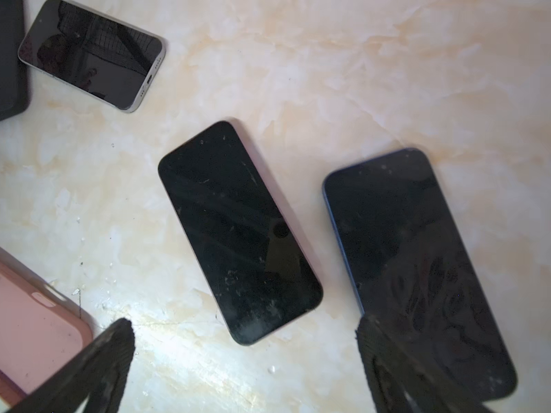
Is the gripper going to be short of the bare phone at [91, 53] even after moving 9 centimetres in the direction it points? Answer: yes
Say whether I should move up or down, in my camera's view, to point at the bare phone at [91, 53]. Reply in plain English. Answer: Shift up, then it points at the bare phone at [91, 53].
Relative to the gripper, how far over to the left or right is the purple-cased phone at [238, 232]? Reply in plain English. Answer: Looks like 0.2 centimetres left.
To center the gripper on the blue-cased phone at [417, 267], go left or right? Reply in plain English. Answer: Confirmed: right.
My fingers vs the bare phone at [91, 53]: how far apart, left to right? Reply in plain English. Answer: 14.2 centimetres left to line up with the bare phone at [91, 53].
how far do I still have to push forward to be even with the blue-cased phone at [417, 267]
Reply in plain English. Answer: 4.9 centimetres ahead.
How far back from the lens is the purple-cased phone at [238, 232]? Reply in plain English. Answer: 17.2 centimetres or so.
